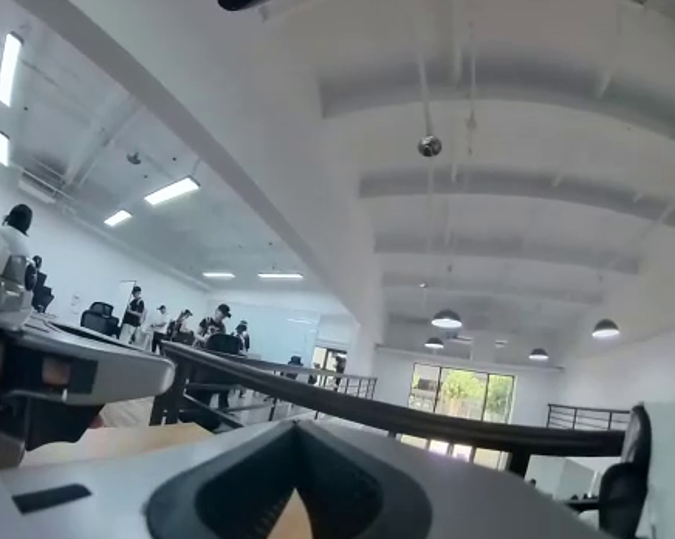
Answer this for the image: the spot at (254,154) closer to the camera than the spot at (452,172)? Yes.
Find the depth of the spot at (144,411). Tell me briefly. Looks like 5.6 ft.
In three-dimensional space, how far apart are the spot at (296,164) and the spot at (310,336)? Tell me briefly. Around 12.7 ft.
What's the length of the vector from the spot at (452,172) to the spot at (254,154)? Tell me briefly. ~8.0 ft
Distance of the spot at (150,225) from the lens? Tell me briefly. About 15.1 ft.
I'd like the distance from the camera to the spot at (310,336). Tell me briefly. Its depth is about 16.4 ft.
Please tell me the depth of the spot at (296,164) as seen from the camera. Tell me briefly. I'd estimate 6.6 ft.
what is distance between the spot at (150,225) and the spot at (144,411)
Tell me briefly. roughly 15.3 ft
